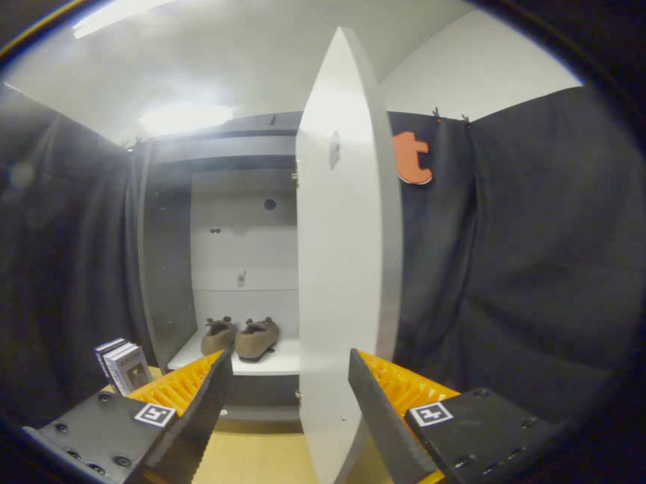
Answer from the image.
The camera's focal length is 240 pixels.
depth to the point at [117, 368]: 46.2 cm
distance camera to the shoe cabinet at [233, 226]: 72.3 cm
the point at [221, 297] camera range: 70.7 cm
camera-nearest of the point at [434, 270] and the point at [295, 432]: The point at [295, 432]
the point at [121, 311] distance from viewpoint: 82.4 cm
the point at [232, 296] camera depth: 71.4 cm
